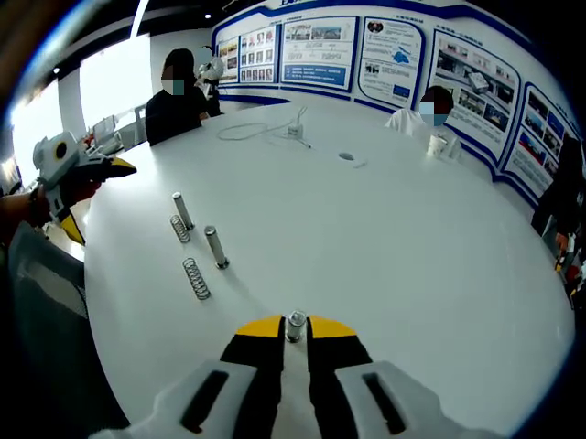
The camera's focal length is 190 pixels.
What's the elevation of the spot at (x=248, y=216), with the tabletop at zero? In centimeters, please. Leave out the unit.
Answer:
0.0
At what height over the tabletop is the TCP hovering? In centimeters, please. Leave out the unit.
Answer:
5.3
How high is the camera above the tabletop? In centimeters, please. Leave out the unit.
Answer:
18.5
